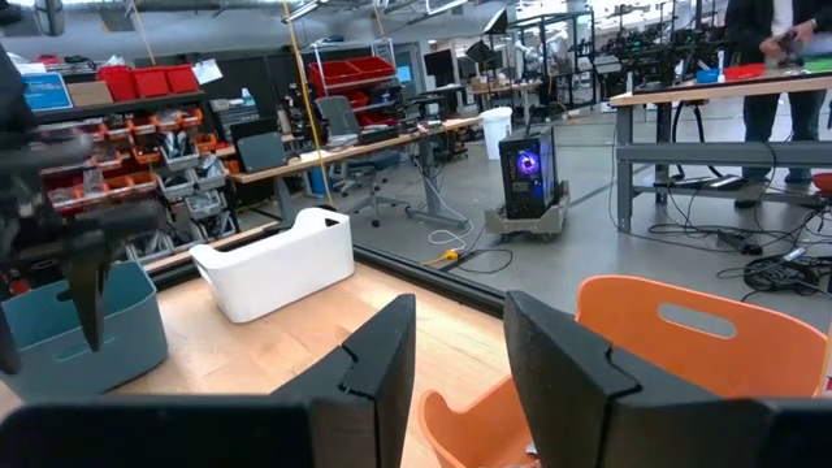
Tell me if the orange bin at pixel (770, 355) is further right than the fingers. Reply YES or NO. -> YES
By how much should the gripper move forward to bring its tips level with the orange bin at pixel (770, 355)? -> roughly 11.2cm
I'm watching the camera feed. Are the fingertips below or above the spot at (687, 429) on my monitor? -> above
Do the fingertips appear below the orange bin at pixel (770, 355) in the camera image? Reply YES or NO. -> NO
